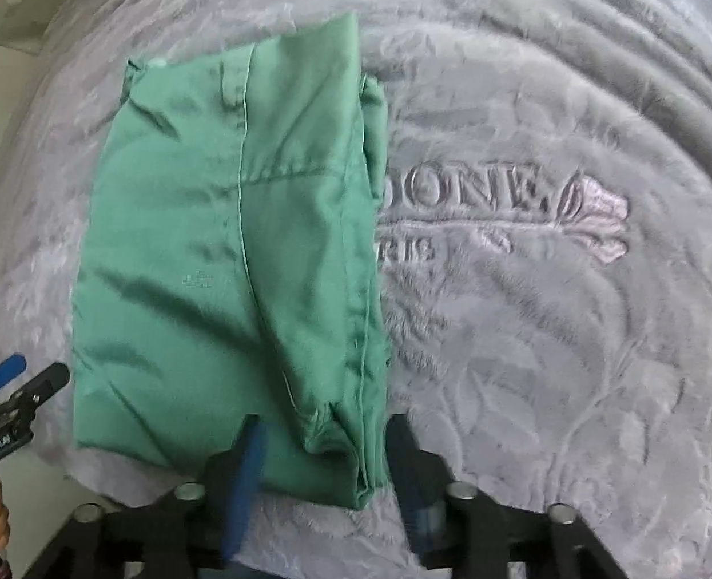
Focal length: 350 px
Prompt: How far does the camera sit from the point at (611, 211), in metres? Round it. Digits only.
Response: 0.15

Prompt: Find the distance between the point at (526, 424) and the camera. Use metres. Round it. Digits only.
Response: 0.14

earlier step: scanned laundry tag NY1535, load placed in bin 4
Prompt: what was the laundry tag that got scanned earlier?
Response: it was NY1535

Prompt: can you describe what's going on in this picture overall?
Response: a folded green piece of cloth or clothing is lying on a soft grey blanket with a raised pattern. black gripper fingers reach in from the bottom edge, and part of another dark tool shows at the left.

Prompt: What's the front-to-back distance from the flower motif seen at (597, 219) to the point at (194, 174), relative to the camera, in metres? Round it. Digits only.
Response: 0.04

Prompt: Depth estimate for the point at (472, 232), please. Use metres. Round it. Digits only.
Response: 0.17

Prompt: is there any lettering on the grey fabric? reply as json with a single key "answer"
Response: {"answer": "yes"}

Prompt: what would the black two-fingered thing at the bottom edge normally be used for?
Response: it's a gripper, used for grasping and picking things up.

